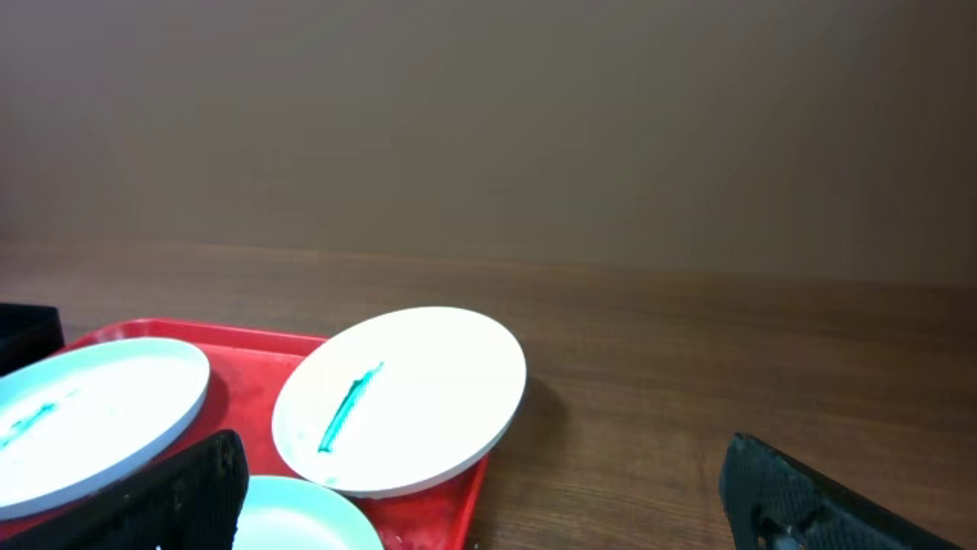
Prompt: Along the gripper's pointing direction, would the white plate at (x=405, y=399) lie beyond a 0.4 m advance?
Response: nope

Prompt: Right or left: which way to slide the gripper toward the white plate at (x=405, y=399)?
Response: left

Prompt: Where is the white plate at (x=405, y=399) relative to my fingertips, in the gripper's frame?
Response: left 0.062 m, down 0.174 m, forward 0.233 m

